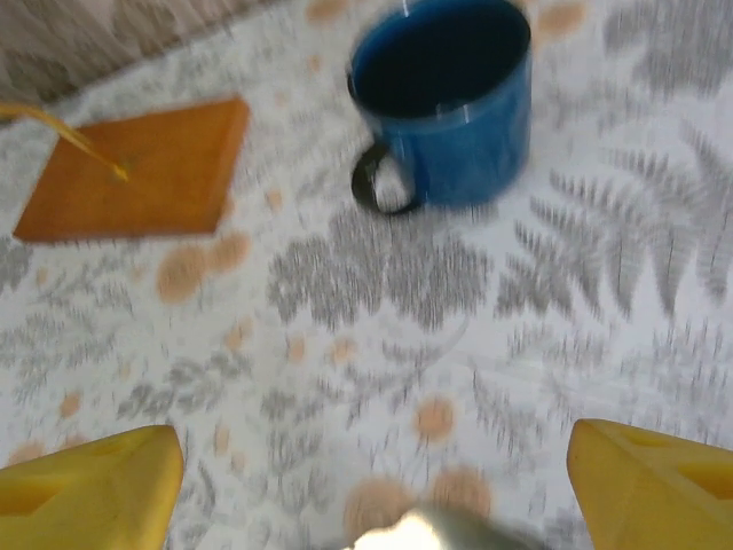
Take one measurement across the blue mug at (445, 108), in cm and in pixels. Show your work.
True size ~ 8.4 cm
Edges: (359, 108), (530, 108)
Size in pixels = 530 - 359 = 171 px
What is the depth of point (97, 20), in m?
0.44
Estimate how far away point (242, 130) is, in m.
0.36
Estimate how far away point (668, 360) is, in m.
0.20
